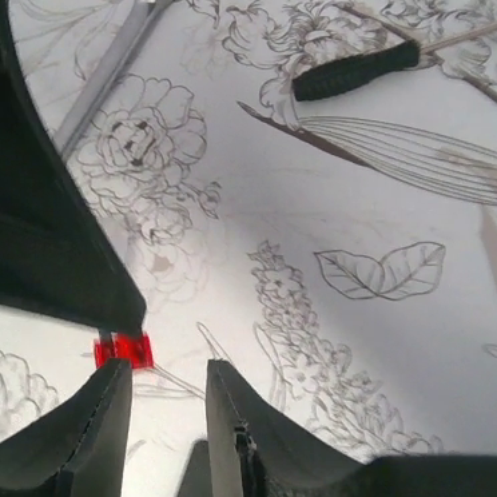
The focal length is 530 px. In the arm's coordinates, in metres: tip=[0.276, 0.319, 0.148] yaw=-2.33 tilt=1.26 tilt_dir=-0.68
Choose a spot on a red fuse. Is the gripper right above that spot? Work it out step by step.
Red fuse: at (119, 348)
Spot straight below the gripper: (230, 436)
Offset right in the picture: about -0.017 m
Offset up in the picture: about 0.013 m
Picture right, in the arm's axes = (cos(yaw), sin(yaw)) = (cos(-2.33), sin(-2.33)) = (-0.688, -0.725)
Picture up, in the arm's axes = (-sin(yaw), cos(yaw)) = (0.725, -0.688)
Move = offset right * picture right + offset up * picture up = -0.017 * (-0.688, -0.725) + 0.013 * (0.725, -0.688) = (0.021, 0.003) m
Target = tip + move = (0.276, 0.319) + (0.021, 0.003) = (0.297, 0.322) m
Length of the move = sqrt(0.021^2 + 0.003^2) = 0.021 m
Lined up (within 0.02 m)? 0.021 >= 0.02, so no
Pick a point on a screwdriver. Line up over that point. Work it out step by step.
Screwdriver: at (365, 70)
Spot straight below the gripper: (230, 436)
Offset right in the picture: about 0.095 m
Offset up in the picture: about 0.208 m
Picture right, in the arm's axes = (cos(yaw), sin(yaw)) = (cos(-2.33), sin(-2.33)) = (-0.688, -0.725)
Picture up, in the arm's axes = (-sin(yaw), cos(yaw)) = (0.725, -0.688)
Move = offset right * picture right + offset up * picture up = 0.095 * (-0.688, -0.725) + 0.208 * (0.725, -0.688) = (0.085, -0.212) m
Target = tip + move = (0.276, 0.319) + (0.085, -0.212) = (0.361, 0.107) m
Length of the move = sqrt(0.085^2 + (-0.212)^2) = 0.228 m
Lined up before moving (within 0.02 m)? 0.228 >= 0.02, so no
